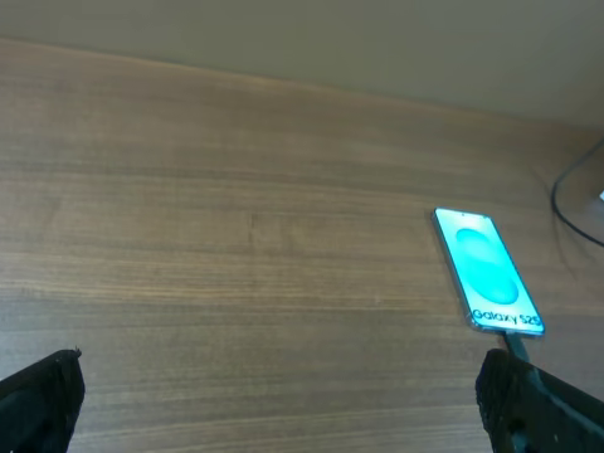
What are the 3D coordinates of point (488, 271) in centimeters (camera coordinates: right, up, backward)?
(17.8, -4.3, -39.6)

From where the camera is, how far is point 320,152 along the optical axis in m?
0.481

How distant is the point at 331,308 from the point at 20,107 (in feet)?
1.236

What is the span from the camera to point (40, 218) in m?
0.317

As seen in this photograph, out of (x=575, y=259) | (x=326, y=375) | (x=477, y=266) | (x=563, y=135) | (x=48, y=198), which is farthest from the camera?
(x=563, y=135)

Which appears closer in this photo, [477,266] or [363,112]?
[477,266]

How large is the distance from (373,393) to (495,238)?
0.236 metres

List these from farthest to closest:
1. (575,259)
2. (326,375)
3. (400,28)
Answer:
(400,28), (575,259), (326,375)

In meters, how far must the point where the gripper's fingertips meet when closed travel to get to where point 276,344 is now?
0.205

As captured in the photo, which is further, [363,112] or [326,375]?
[363,112]

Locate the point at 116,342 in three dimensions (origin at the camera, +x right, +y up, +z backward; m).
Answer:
(-0.123, -0.077, -0.263)

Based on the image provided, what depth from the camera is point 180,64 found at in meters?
0.552

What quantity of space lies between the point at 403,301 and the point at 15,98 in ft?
1.450

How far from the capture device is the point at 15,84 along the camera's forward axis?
1.420 ft

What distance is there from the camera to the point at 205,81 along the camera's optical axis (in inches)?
21.08

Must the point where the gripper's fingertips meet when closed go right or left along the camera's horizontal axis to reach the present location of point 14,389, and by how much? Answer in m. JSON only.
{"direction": "left", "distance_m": 0.046}

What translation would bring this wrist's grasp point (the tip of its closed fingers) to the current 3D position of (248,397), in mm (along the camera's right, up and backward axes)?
(-29, -76, -166)

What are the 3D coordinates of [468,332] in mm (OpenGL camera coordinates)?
(138, -89, -345)

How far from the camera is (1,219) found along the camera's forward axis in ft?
1.007

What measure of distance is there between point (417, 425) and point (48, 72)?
525 millimetres

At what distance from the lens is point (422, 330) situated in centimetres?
33.4

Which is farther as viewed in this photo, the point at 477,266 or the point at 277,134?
the point at 277,134

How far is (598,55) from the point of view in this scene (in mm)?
644

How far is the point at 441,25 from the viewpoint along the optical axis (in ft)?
1.887

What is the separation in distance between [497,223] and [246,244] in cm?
29.3

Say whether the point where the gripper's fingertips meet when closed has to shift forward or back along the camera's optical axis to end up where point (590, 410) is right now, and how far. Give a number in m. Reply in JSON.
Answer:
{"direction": "back", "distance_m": 0.029}

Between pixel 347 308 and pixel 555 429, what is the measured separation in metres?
0.261
